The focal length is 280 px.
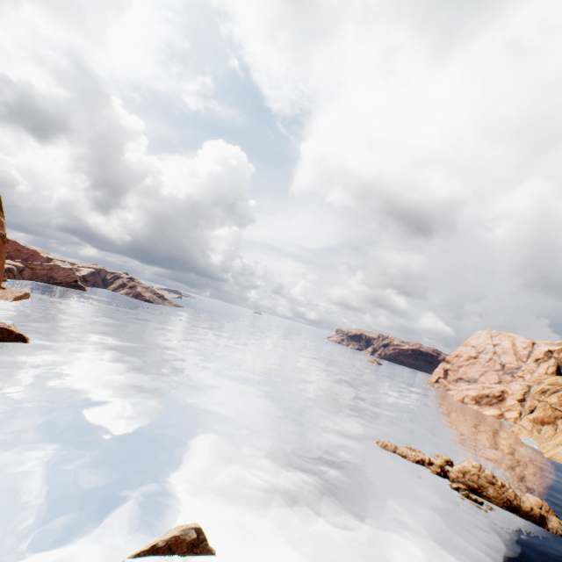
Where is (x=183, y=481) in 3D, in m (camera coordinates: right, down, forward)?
(-6.43, 13.30, 18.62)

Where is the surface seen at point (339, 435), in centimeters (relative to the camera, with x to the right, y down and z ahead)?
(705, 1861, 3394)

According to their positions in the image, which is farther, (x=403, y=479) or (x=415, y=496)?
(x=403, y=479)

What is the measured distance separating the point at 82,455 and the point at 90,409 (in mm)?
6849

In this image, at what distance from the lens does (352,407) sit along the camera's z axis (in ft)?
157

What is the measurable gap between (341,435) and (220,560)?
2326 centimetres

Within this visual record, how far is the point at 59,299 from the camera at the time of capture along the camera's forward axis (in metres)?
75.1

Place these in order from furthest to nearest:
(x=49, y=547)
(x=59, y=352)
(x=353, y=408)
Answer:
(x=353, y=408) → (x=59, y=352) → (x=49, y=547)

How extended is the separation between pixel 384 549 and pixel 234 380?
30.3 m

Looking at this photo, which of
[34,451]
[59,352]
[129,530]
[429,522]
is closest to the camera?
[129,530]

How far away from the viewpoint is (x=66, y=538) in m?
12.8

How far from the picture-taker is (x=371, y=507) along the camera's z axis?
2133 cm

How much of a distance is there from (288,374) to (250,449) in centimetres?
3508

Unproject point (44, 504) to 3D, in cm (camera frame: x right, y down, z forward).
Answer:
(-1199, 1132, 1423)

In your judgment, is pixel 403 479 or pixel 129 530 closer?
pixel 129 530

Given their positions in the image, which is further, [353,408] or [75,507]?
[353,408]

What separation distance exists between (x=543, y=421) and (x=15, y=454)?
85592 mm

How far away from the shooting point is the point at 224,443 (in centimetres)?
2475

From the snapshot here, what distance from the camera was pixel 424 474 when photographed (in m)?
29.5

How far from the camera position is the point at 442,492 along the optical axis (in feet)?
87.9

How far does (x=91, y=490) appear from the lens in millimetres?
15891

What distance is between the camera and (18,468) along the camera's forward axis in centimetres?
1603

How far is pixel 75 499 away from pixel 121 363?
994 inches
